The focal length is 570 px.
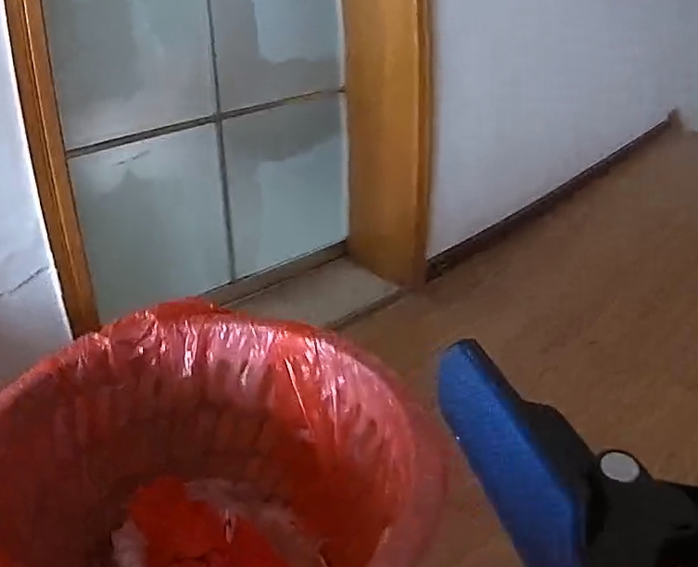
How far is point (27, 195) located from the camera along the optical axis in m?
0.89

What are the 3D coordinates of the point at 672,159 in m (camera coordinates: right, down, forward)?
(1.862, -0.577, 2.804)

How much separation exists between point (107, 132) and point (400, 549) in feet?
4.06

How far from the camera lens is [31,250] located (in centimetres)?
93.0

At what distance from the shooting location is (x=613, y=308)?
1.68 meters

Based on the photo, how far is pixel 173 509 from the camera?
0.43 m

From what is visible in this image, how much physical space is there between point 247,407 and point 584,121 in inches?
88.00

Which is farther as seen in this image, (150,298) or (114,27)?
(150,298)

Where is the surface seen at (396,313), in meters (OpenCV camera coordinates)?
(0.139, 0.089, 1.669)

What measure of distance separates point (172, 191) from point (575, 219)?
5.186 ft

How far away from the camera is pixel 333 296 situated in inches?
68.30

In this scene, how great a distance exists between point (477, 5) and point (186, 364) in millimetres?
1477

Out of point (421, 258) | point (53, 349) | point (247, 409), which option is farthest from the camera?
point (421, 258)

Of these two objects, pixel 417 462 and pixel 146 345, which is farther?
pixel 146 345

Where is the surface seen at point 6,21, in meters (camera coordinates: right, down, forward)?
(-0.537, -0.414, 0.724)

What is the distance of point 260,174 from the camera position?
158.3 centimetres

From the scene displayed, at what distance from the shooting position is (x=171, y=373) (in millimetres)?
419

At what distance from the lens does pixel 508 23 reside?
5.381ft

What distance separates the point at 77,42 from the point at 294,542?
1134mm

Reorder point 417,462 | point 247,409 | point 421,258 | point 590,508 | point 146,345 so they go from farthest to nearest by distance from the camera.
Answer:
point 421,258 > point 247,409 > point 146,345 > point 417,462 > point 590,508

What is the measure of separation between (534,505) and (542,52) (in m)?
2.04

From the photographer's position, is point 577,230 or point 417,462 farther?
point 577,230

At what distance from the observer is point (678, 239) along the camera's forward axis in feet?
6.69
